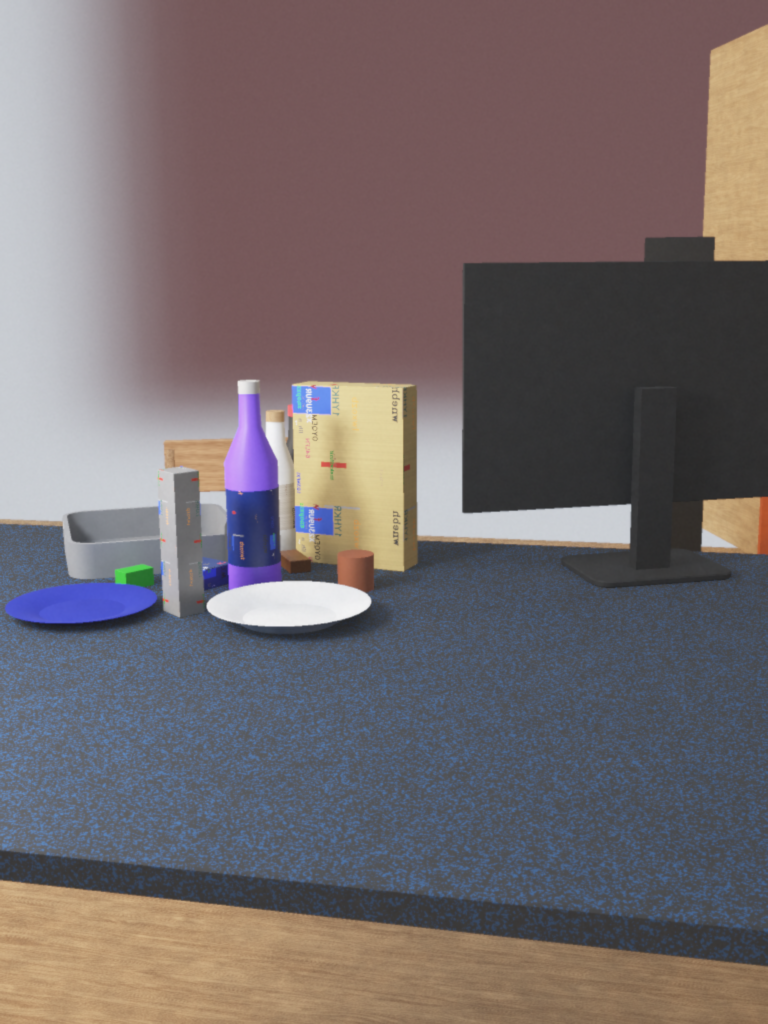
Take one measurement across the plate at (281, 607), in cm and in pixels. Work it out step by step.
Physical size ≈ 21.0 cm
Opposite edges: (207, 607), (367, 607)
Apparent size = 367 - 207 = 160 px
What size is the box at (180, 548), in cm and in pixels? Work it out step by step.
Physical size ≈ 20.1 cm
Opposite edges: (177, 467), (184, 616)
Apparent size = sqrt((184 - 177)^2 + (616 - 467)^2) = 149 px
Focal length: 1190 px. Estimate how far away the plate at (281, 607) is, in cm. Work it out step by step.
Depth = focal length * physical size / apparent size = 1190 * 21.0 / 160 = 156.2 cm
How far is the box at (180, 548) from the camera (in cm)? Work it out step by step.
Depth = focal length * physical size / apparent size = 1190 * 20.1 / 149 = 160.5 cm
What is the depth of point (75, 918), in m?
2.636
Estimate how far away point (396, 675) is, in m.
1.355
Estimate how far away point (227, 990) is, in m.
2.366
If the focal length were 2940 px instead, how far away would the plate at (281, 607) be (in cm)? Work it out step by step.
Depth = focal length * physical size / apparent size = 2940 * 21.0 / 160 = 385.9 cm
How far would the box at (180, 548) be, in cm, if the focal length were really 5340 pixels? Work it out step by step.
Depth = focal length * physical size / apparent size = 5340 * 20.1 / 149 = 720.4 cm
